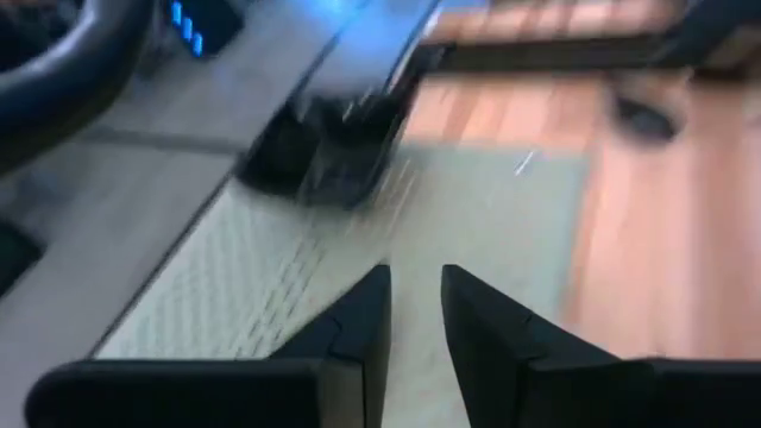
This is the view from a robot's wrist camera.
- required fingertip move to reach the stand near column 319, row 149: left by 4.9 cm, up by 1.5 cm, forward by 13.3 cm
